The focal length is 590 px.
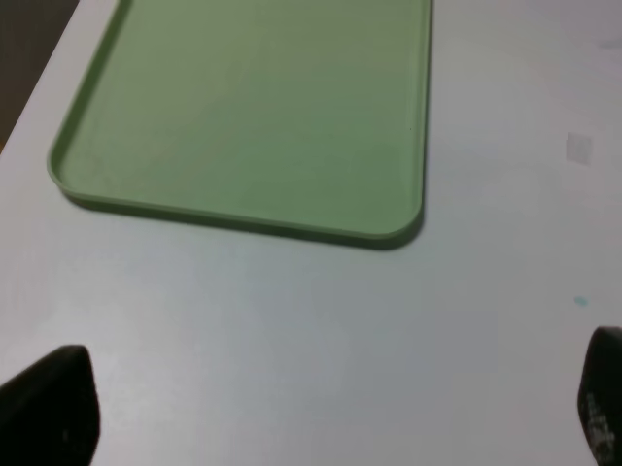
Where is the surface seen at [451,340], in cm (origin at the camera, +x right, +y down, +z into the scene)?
(8.9, 6.9, 37.2)

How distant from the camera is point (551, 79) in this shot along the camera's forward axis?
0.503m

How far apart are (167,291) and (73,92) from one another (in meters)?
0.193

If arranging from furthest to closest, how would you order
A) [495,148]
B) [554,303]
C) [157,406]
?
[495,148], [554,303], [157,406]

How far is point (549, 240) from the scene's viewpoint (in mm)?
416

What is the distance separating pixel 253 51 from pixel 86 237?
0.691ft

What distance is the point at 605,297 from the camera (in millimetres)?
396

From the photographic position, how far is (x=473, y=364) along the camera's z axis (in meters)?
0.365

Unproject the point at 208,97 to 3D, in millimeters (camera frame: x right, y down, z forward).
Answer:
(-80, -105, 466)

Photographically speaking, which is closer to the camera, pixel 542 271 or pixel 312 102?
pixel 542 271

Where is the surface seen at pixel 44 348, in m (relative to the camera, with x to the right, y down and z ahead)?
(-0.158, 0.069, 0.354)

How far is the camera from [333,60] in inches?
19.58

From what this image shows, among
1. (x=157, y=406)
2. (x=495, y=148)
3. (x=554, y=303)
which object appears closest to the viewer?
(x=157, y=406)

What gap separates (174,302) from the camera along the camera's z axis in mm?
374

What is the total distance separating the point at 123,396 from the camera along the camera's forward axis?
0.341m

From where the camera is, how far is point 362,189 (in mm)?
427

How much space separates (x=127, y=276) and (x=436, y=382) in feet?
0.672

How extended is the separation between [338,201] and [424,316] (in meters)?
0.101

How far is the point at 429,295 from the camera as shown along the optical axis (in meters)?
0.388

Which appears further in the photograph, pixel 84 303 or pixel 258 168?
pixel 258 168

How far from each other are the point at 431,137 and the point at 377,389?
0.677 feet

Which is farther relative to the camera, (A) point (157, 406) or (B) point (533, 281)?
(B) point (533, 281)

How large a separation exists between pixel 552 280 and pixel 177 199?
0.857ft
